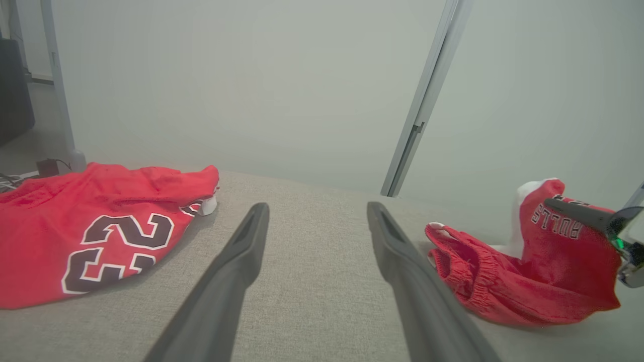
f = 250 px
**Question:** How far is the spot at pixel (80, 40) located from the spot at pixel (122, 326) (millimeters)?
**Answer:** Approx. 742 mm.

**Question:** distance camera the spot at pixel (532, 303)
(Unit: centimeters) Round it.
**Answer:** Approx. 24 cm.

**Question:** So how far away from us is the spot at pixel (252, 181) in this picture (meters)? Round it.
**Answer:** Approx. 0.46 m.

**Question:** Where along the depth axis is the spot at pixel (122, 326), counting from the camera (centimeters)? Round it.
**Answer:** Approx. 19 cm.

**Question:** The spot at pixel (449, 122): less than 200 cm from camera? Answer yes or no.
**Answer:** Yes.

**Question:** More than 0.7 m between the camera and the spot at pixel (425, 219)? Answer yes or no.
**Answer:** No.

